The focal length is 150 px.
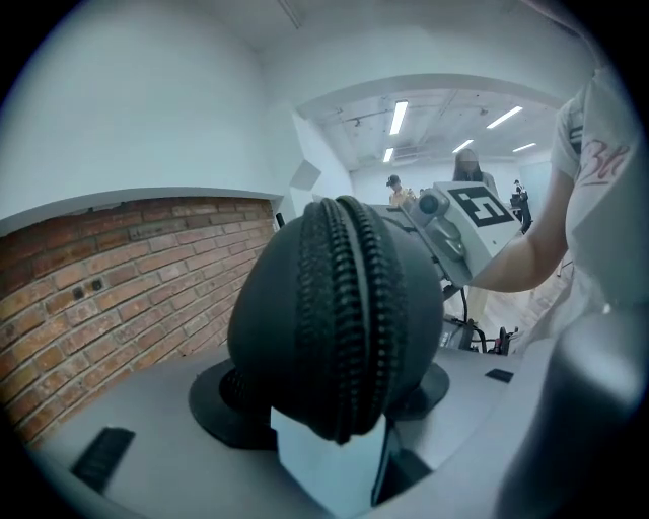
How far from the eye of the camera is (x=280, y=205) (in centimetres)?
119.0

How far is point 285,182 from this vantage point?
1154 mm

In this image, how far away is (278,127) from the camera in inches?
42.70

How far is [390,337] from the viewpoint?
4.0 cm

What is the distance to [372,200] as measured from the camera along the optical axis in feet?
15.516

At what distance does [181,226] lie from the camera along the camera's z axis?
1.738 feet

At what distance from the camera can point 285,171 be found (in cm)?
113.9

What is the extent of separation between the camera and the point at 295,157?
3.643 feet
